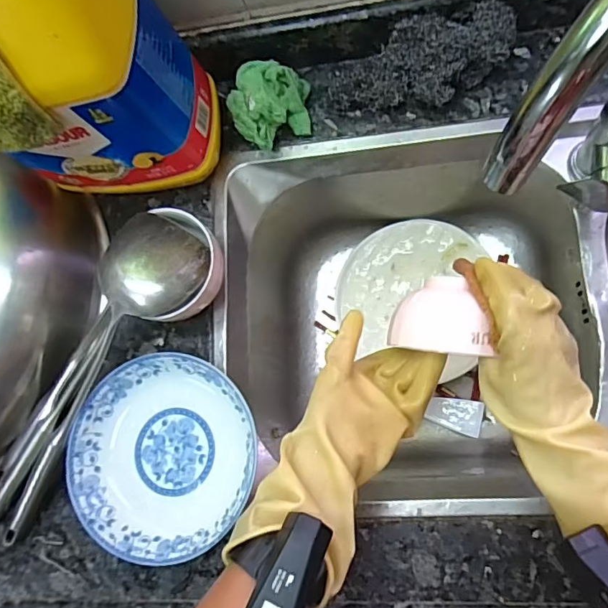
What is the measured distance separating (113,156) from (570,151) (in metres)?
0.458

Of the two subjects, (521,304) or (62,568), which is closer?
(521,304)

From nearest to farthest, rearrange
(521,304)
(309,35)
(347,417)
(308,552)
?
(308,552) → (521,304) → (347,417) → (309,35)

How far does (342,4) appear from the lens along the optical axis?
1.677 feet

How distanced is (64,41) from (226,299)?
0.264 m

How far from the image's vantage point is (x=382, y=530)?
455 millimetres

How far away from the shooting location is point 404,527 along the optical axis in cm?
45.1

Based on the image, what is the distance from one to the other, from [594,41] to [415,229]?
48.4 centimetres

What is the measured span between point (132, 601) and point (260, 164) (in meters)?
0.473

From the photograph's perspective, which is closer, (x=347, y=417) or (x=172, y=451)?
(x=347, y=417)

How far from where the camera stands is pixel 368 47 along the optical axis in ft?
1.789

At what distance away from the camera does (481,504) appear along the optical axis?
1.433ft

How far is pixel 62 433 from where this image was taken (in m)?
0.523

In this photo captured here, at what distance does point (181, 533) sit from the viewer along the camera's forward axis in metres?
0.488

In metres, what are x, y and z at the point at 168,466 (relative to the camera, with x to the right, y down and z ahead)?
(-0.133, 0.165, 0.515)

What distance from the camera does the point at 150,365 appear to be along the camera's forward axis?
0.521m

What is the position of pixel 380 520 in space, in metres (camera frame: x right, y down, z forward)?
(0.075, 0.205, 0.457)

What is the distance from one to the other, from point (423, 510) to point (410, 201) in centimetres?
39.7

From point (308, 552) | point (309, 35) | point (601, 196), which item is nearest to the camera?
point (308, 552)

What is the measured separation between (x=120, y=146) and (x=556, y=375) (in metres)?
0.429

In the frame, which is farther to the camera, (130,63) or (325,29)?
(325,29)

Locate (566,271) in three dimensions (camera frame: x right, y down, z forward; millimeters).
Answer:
(320, -39, 562)

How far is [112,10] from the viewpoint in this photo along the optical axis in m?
0.396
